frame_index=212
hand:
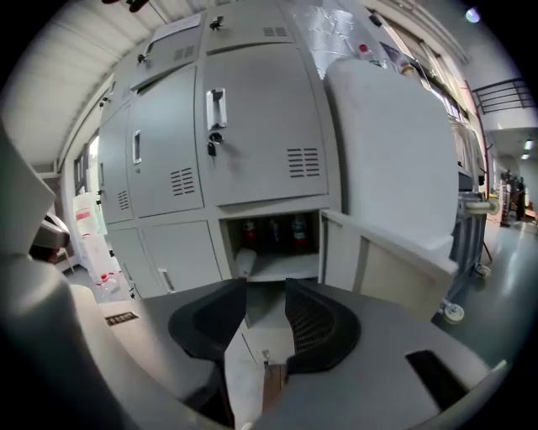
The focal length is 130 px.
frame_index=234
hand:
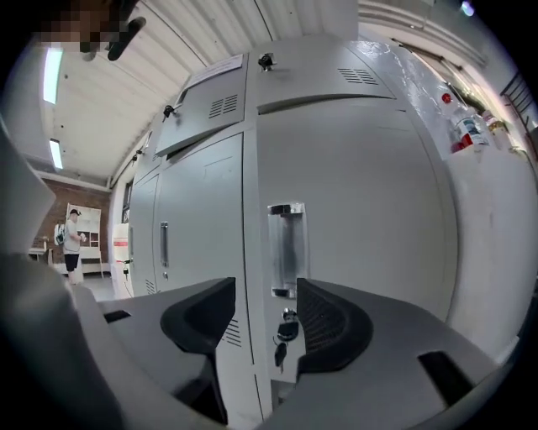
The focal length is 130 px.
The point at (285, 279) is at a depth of 13.1 centimetres.
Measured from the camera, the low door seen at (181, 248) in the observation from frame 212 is 31.6 centimetres away.
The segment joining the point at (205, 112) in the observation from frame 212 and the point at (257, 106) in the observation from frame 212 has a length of 11.8 centimetres.
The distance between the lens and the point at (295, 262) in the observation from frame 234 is 13.1 centimetres.
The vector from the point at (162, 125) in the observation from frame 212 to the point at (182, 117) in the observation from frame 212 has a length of 7.1 centimetres.
